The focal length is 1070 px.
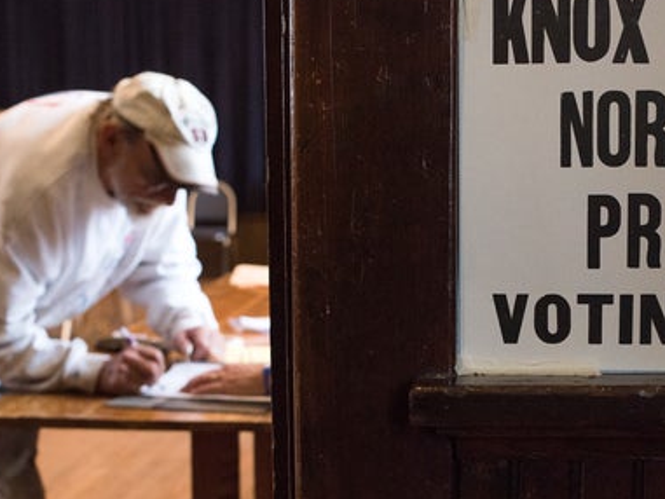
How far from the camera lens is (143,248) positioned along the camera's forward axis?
2515 mm

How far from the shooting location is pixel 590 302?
725 millimetres

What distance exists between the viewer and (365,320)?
72 centimetres

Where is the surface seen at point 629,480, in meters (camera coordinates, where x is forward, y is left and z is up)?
(0.73, -0.20, -0.16)

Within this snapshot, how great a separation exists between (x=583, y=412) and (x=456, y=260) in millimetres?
131

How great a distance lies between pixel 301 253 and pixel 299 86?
4.4 inches

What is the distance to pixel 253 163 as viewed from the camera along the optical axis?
7.34 m

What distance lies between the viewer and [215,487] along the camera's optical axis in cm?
210

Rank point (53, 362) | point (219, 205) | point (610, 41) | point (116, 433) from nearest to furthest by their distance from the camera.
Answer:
1. point (610, 41)
2. point (53, 362)
3. point (116, 433)
4. point (219, 205)

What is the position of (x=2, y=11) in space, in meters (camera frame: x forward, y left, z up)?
(7.67, 2.30, 1.67)

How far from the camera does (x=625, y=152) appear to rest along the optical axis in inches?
27.8

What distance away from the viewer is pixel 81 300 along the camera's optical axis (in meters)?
2.43

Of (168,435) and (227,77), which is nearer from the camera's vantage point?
(168,435)

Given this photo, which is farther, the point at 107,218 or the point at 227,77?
the point at 227,77

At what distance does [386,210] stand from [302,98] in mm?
92

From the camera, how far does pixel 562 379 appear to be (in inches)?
28.4

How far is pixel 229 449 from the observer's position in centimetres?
205

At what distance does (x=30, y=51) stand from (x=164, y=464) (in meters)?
4.56

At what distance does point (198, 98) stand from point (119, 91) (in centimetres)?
16

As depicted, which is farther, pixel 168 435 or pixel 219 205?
pixel 219 205

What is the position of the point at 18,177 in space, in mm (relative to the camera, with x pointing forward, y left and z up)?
(2077, 593, 138)

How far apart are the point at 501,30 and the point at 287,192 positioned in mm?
180

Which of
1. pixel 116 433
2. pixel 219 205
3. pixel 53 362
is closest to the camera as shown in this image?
pixel 53 362
